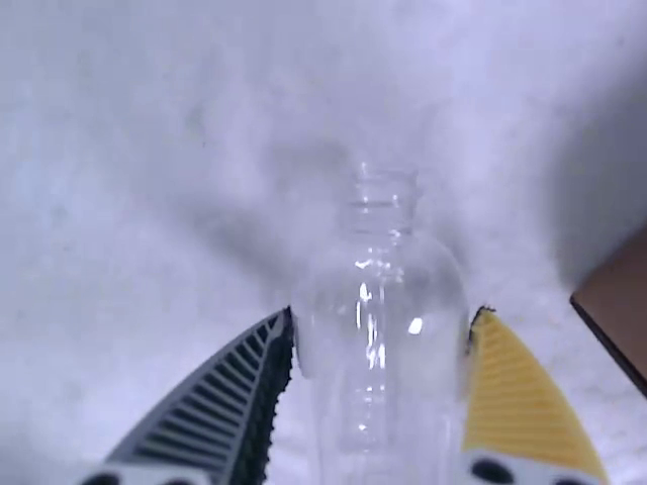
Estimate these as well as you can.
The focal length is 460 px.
point (x=208, y=179) distance to camera: 11.8 cm.
lens-to-point (x=597, y=379) distance: 14.7 cm.
point (x=558, y=464) distance to camera: 7.8 cm.
farther one between point (x=248, y=289) and point (x=100, y=72): Point (x=248, y=289).
camera range to point (x=156, y=193): 12.0 cm.
distance camera to point (x=242, y=165): 11.6 cm.
distance between point (x=248, y=289) and point (x=558, y=464): 8.6 cm.
